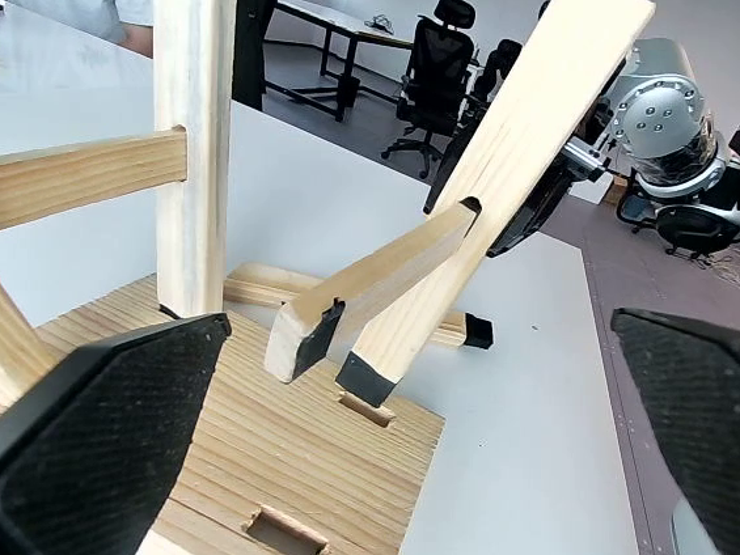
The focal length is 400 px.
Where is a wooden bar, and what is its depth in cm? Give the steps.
Pixel: (22, 187)
Edge pixels: (73, 146), (83, 204)
Apparent size = √((83 - 73)² + (204 - 146)²) = 59 px
Physical size ≈ 2.4 cm
Distance = focal length · physical size / apparent size = 400 · 2.4 / 59 = 16.3 cm
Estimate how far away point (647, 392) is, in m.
0.081
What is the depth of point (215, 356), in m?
0.089
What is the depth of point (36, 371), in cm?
16.9
